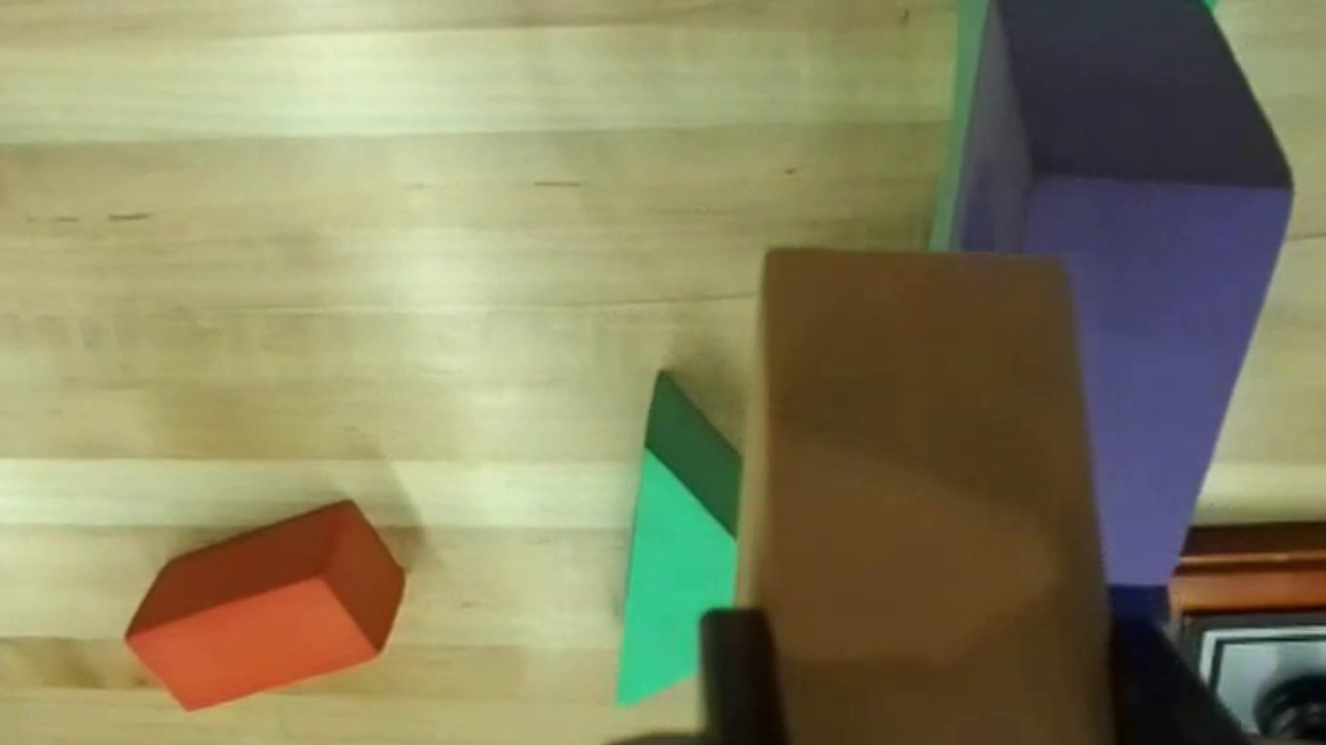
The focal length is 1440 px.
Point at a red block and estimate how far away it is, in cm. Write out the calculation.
Position in the image: (268, 606)
Edges: (137, 652), (401, 567)
Size in the image = sqrt((401 - 137)^2 + (652 - 567)^2) = 277 px
Real size: about 8.5 cm
Depth = focal length * real size / size in the image = 1440 * 8.5 / 277 = 44.2 cm
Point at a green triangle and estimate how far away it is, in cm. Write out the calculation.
Position in the image: (687, 449)
Edges: (670, 685), (697, 412)
Size in the image = sqrt((697 - 670)^2 + (685 - 412)^2) = 274 px
Real size: about 8.3 cm
Depth = focal length * real size / size in the image = 1440 * 8.3 / 274 = 43.6 cm
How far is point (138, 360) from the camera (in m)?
0.423
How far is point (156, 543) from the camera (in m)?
0.472
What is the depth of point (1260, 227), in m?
0.201
